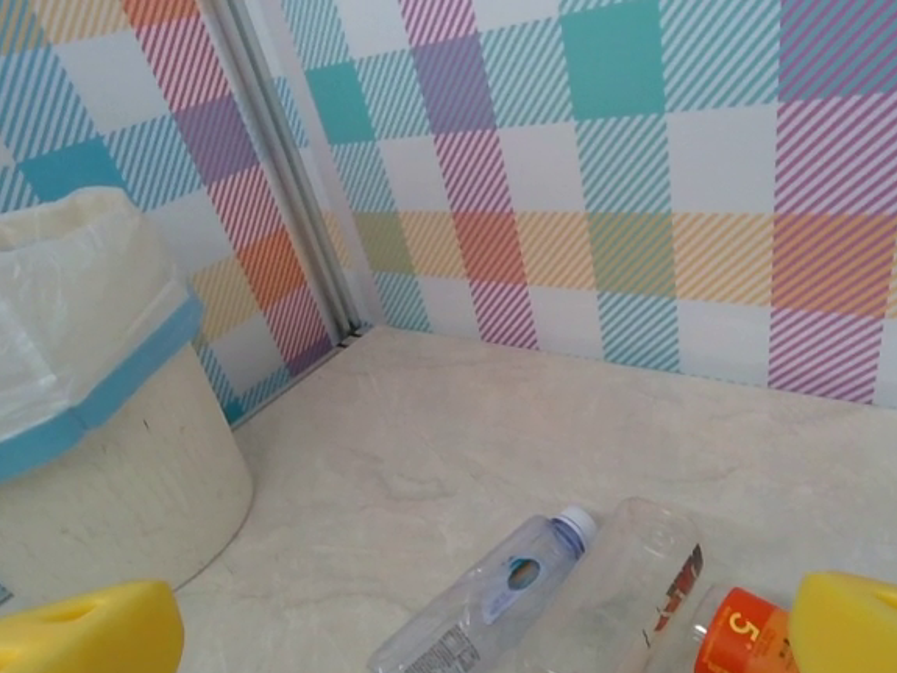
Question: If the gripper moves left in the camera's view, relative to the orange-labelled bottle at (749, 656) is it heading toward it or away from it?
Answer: away from it

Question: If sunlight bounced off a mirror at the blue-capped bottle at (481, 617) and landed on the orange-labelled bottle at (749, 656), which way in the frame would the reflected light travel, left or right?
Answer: right

